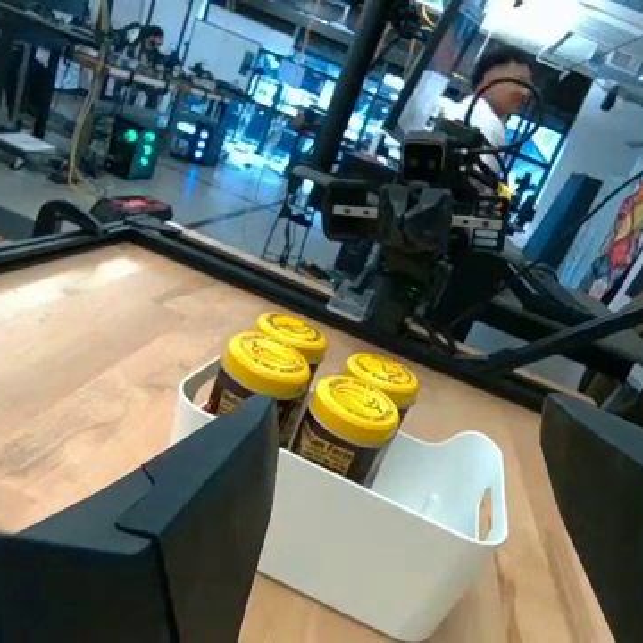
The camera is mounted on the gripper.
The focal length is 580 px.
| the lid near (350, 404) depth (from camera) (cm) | 30.1 |
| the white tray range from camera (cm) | 29.9 |
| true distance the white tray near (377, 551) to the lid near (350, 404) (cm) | 7.7 |
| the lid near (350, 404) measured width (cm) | 4.7 |
